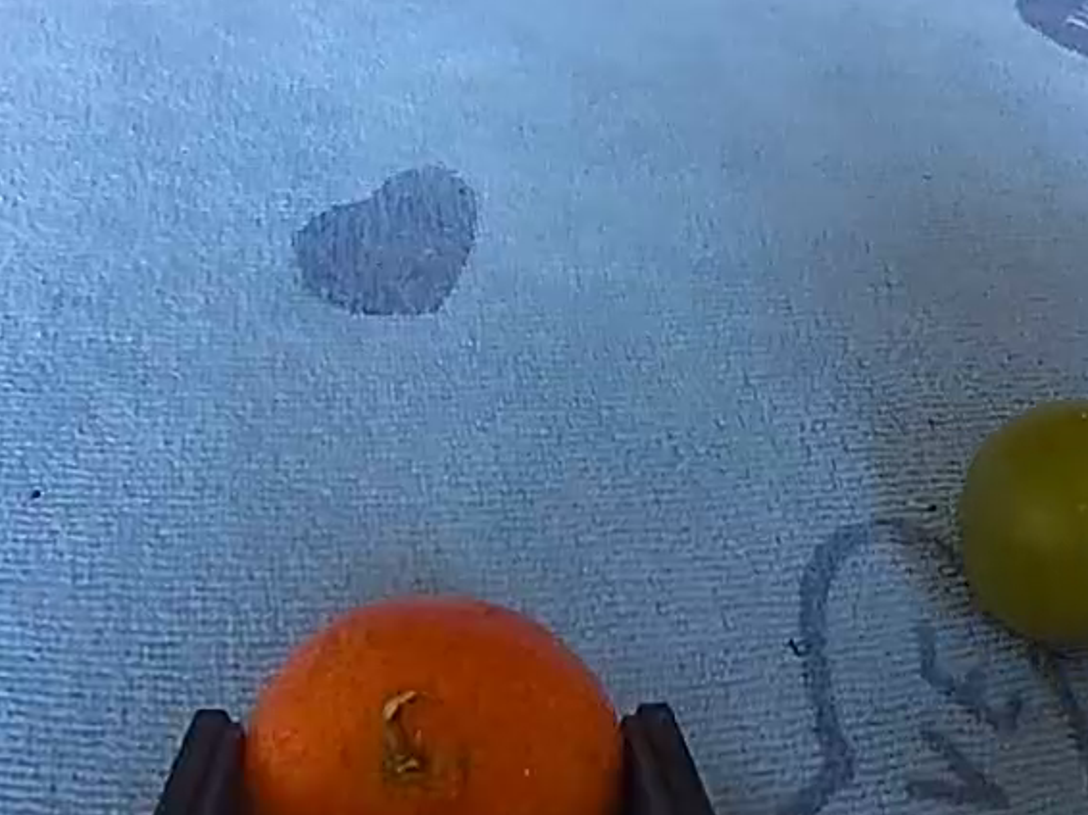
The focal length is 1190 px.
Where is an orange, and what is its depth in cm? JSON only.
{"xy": [427, 762], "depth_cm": 10.6}
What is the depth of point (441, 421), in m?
0.172
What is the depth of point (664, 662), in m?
0.147
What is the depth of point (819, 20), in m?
0.261
